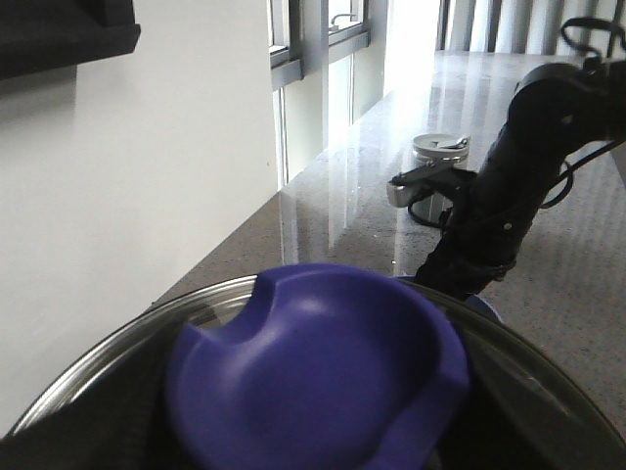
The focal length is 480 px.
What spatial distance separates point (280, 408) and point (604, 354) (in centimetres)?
54.1

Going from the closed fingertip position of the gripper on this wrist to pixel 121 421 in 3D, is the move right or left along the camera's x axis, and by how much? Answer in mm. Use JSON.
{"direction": "left", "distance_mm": 28}

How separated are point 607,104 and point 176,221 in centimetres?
46.5

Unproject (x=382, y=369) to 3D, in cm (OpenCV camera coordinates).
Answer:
(1.3, 2.9, 9.2)

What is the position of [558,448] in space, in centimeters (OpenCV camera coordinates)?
(3.4, 3.2, 6.7)

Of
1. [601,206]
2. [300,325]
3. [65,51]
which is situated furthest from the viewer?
[601,206]

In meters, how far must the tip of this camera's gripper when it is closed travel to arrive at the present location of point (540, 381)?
0.104

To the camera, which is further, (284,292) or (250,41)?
(250,41)

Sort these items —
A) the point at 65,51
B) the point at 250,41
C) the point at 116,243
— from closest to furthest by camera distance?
the point at 65,51 → the point at 116,243 → the point at 250,41

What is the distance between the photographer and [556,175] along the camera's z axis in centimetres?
38.5

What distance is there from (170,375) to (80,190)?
417mm

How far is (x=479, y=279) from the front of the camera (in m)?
0.441

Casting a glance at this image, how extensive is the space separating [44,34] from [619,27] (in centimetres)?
45.6

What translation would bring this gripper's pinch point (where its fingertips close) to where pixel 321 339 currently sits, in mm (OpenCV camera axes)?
(2, -9, -21)

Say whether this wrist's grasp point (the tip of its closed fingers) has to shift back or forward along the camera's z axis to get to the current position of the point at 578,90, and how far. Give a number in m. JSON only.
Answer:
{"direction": "forward", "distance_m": 0.224}

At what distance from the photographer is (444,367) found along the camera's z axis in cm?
8.9

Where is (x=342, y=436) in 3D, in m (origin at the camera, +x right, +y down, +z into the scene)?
(0.005, 0.037, 0.082)

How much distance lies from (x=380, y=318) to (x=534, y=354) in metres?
0.111

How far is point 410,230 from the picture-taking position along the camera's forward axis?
0.754 metres

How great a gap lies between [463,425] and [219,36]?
0.615 m

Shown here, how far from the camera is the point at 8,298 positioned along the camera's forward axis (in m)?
0.401

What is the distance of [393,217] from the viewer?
78.9 centimetres

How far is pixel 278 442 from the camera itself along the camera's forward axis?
80 mm

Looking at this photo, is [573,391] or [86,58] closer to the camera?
[573,391]

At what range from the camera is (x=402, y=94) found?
60.56 inches

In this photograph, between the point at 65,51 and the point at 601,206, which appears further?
the point at 601,206

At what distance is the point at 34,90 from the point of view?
0.394 meters
